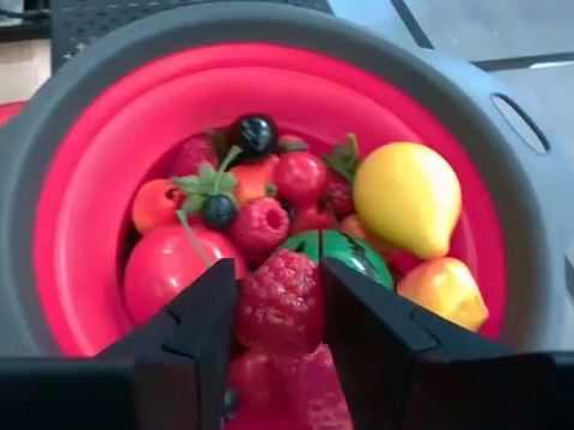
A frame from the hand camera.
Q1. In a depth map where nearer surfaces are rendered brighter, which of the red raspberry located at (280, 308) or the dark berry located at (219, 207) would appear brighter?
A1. The red raspberry.

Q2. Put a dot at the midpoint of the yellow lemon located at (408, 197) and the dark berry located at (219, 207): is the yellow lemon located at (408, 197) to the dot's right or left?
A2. Right.

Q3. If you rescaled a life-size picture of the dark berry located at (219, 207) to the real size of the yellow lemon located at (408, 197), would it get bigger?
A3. Yes.

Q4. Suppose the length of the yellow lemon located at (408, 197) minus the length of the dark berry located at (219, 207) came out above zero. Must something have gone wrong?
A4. No.

